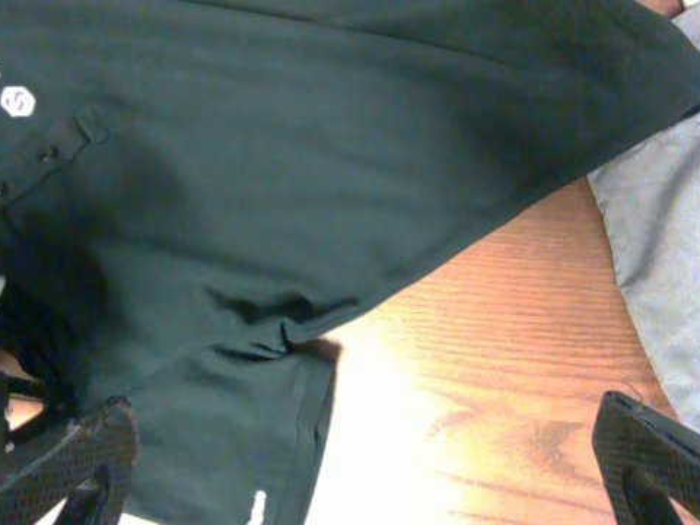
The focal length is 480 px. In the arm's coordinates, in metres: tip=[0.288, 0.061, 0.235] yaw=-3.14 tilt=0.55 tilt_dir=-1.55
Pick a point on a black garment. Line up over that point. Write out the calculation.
Black garment: pixel (258, 161)
Where the gripper would land: (366, 349)
Offset right in the picture ≈ -0.080 m
Offset up in the picture ≈ 0.137 m
Picture right, in the arm's axes = (cos(yaw), sin(yaw)) = (cos(-3.14), sin(-3.14)) = (-1.000, -0.002)
Picture up, in the arm's axes = (-sin(yaw), cos(yaw)) = (0.002, -1.000)
Move = offset right · picture right + offset up · picture up = -0.080 · (-1.000, -0.002) + 0.137 · (0.002, -1.000) = (0.080, -0.137) m
New position = tip + move = (0.288, 0.061) + (0.080, -0.137) = (0.368, -0.076) m
Length of the move = √(0.080² + (-0.137)²) = 0.159 m
Lined up already (within 0.02 m)? 0.159 ≥ 0.02, so no
